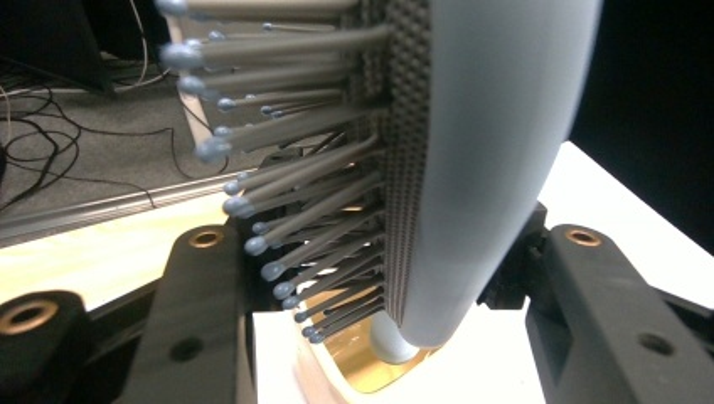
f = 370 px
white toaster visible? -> no
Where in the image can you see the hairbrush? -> (489, 159)
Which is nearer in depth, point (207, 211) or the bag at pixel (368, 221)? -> I don't see the bag anywhere in the frame.
